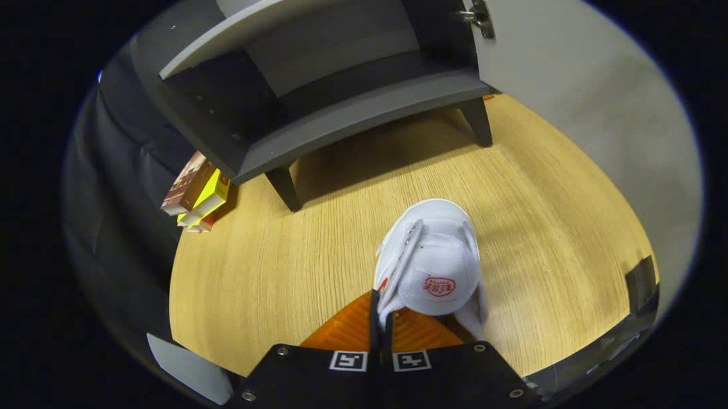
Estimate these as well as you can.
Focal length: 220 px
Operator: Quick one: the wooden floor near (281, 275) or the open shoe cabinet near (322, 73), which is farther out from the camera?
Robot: The open shoe cabinet
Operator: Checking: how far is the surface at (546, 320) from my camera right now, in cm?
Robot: Approx. 14.0cm
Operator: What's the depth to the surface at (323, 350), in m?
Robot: Approx. 0.070m
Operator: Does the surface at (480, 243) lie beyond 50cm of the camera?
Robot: No
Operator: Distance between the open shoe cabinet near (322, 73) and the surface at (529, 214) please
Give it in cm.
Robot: Approx. 51.0cm
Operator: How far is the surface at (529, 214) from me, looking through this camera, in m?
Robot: Approx. 0.213m
